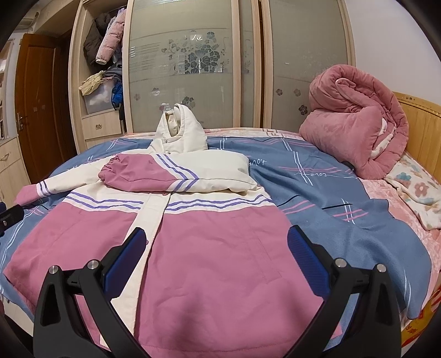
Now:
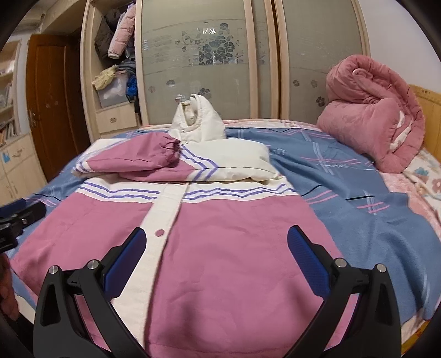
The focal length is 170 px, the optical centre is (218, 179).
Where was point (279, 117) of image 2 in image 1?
[261, 126]
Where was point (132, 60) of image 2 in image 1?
[119, 66]
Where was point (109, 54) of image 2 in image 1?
[97, 59]
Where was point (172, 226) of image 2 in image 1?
[156, 236]
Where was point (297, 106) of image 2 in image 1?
[279, 115]
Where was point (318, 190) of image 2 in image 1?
[295, 200]
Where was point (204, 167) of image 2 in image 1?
[185, 178]
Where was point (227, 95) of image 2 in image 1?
[210, 104]
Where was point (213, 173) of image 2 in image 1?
[193, 184]
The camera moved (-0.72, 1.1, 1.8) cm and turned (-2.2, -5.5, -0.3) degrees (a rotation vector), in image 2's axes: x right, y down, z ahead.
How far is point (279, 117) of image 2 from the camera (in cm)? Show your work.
In image 1: (261, 126)
Lens distortion: too large to triangulate
Estimated depth: about 110.5 cm
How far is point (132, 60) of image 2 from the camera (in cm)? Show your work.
In image 1: (119, 66)
Lens distortion: too large to triangulate
Estimated depth: about 97.4 cm
